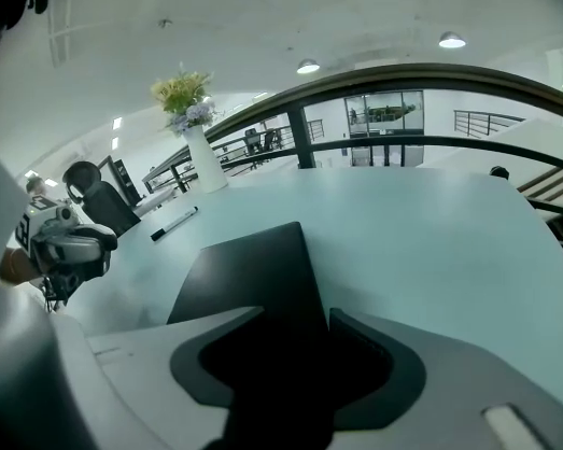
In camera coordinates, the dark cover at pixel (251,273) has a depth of 5.5 inches.
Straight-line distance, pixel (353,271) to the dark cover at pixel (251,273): 3.7 inches.
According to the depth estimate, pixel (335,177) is 14.2 inches from the camera.
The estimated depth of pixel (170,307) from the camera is 6.7 inches.
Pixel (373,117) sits 199.5 inches from the camera.
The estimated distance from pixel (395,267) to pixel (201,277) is 7.5 inches.
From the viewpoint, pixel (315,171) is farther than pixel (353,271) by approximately 11.6 inches.
